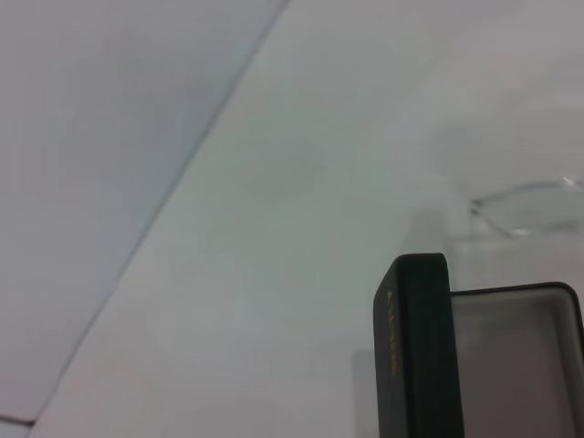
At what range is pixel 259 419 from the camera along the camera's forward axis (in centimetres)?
33.3

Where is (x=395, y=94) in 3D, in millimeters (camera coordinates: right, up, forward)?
(79, 92, 403)

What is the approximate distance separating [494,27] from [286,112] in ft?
0.526

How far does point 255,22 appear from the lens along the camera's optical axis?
0.467m

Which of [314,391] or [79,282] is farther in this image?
[79,282]

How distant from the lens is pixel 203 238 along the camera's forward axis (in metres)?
0.411

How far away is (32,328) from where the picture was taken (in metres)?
0.375

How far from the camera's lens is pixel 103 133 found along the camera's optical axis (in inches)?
14.83

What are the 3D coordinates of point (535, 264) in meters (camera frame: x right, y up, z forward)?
(0.138, -0.024, 0.312)

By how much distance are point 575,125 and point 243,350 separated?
0.248m

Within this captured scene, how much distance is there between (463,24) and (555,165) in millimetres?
137

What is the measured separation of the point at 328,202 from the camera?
0.383m

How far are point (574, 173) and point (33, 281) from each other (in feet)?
1.117

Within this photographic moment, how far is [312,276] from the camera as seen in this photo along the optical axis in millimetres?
362

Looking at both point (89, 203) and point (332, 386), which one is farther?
point (89, 203)

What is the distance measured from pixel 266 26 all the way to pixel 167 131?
13.7cm

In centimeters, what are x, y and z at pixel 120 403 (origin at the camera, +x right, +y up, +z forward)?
(-11.1, -12.2, 37.5)

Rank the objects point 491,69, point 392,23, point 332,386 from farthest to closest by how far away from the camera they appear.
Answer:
point 392,23 > point 491,69 > point 332,386

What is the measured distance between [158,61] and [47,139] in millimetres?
99

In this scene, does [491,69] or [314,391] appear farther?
[491,69]

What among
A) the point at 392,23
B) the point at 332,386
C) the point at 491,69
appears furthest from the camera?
the point at 392,23

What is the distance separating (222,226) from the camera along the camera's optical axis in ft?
1.342

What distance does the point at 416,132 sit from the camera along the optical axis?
1.251 feet
